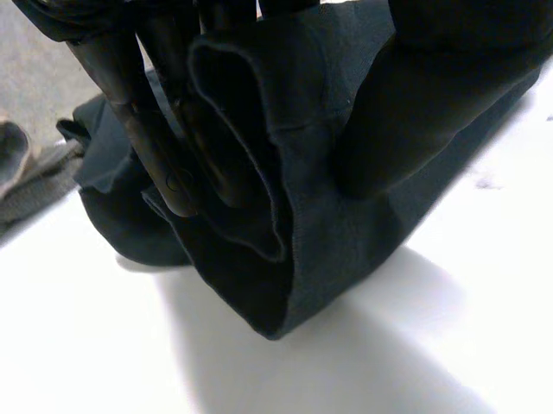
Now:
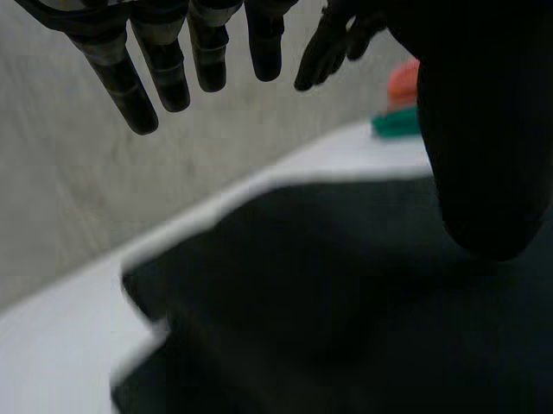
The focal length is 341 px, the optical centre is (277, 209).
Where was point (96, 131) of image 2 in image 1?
out of view
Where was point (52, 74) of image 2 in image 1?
out of view
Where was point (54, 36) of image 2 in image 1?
out of view
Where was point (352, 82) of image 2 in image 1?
out of view
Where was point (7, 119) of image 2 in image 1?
out of view
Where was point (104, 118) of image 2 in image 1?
out of view
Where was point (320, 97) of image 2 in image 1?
out of view
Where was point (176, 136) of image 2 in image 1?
out of view
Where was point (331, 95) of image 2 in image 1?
out of view
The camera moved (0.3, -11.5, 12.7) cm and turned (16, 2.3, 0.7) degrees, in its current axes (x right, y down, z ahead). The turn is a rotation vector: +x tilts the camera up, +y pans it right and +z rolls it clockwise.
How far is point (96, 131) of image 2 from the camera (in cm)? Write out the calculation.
Same point in image 1: out of view, so can't triangulate
Estimated depth ≈ 55.6 cm
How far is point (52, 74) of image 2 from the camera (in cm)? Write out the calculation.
Same point in image 1: out of view, so can't triangulate
Estimated depth ≈ 51.5 cm
